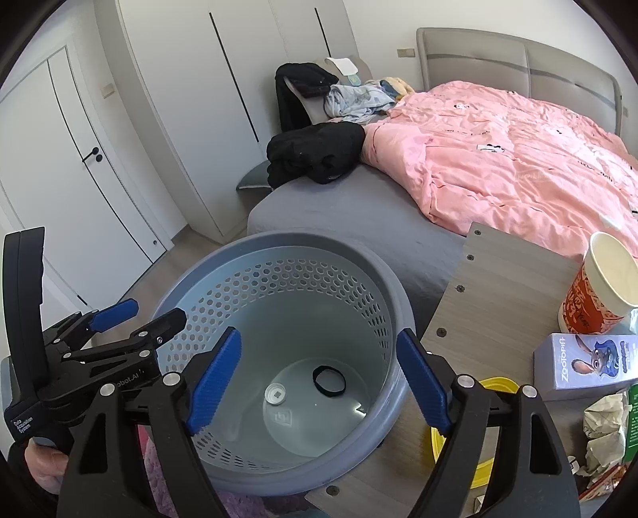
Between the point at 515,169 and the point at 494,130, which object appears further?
the point at 494,130

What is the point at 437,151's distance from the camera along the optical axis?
579 mm

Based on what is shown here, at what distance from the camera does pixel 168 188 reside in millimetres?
1449

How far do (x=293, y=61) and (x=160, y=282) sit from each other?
182.7cm

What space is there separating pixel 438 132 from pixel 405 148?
1.165 ft

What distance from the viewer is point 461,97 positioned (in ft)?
3.541

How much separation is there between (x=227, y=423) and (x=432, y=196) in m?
0.560

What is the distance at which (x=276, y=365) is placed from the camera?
1.373 feet

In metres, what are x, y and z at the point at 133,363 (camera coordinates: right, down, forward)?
(-0.099, 0.052, 0.095)

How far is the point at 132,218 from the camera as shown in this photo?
53.32 inches

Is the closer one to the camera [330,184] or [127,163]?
[330,184]

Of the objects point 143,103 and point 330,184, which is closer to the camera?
point 330,184

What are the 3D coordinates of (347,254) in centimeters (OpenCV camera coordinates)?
(2.7, -1.2, 24.0)

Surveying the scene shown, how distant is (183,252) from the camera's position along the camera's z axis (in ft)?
5.158

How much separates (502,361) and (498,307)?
50mm

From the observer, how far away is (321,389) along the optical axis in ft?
1.235

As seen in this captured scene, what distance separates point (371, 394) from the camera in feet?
1.126

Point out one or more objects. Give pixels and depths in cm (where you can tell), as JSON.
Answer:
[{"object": "red paper cup", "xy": [598, 287]}, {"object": "wooden side table", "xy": [491, 295], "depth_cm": 18.0}, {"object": "cartoon-printed box", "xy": [590, 361]}, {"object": "black elastic band", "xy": [328, 381]}, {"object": "grey perforated waste basket", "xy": [279, 243], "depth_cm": 28.5}, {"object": "yellow ring", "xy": [491, 434]}]
